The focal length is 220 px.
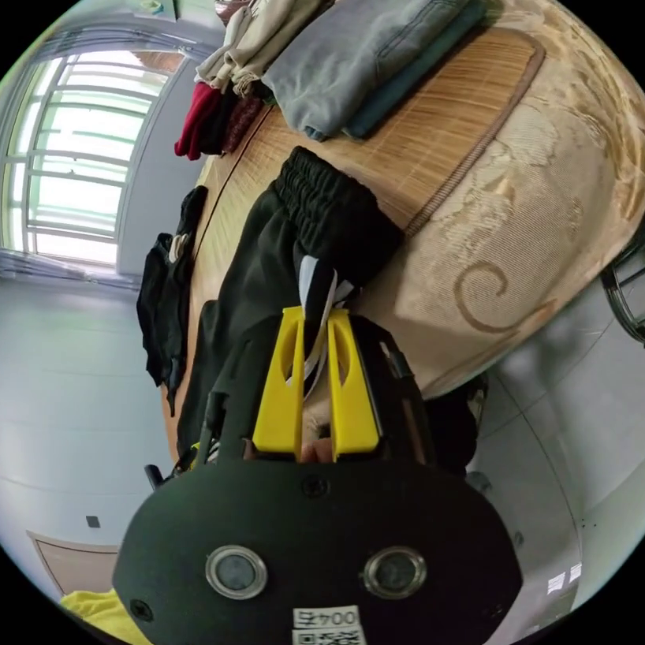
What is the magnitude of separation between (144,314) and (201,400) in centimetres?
92.0

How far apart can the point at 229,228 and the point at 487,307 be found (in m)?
0.62

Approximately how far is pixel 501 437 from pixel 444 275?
0.70m

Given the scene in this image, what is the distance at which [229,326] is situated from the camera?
0.39 m

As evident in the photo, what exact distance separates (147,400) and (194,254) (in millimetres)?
1777

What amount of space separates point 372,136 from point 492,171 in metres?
0.16

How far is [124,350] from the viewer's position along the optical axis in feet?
6.08

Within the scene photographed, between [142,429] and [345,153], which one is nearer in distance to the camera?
[345,153]

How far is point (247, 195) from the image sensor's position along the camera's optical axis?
485mm

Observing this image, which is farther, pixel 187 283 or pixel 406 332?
pixel 187 283

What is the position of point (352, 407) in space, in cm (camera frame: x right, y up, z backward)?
(1.0, -2.9, -7.1)

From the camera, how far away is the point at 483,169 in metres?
0.12

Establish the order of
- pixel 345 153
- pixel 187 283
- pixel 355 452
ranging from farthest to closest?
pixel 187 283, pixel 345 153, pixel 355 452

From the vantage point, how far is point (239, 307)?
0.36m

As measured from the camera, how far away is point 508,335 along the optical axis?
6.21 inches

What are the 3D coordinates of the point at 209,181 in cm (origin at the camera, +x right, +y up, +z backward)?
(-60.4, 74.9, -93.9)

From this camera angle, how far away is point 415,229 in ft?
0.54

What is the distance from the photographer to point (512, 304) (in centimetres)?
14.0

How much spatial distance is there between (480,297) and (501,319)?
0.03m

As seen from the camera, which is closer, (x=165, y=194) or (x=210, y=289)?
(x=210, y=289)

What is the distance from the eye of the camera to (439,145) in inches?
5.83

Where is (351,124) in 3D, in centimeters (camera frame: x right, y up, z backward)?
(3.5, 23.9, -20.0)

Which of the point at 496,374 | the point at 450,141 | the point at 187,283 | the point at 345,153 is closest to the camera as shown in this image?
the point at 450,141
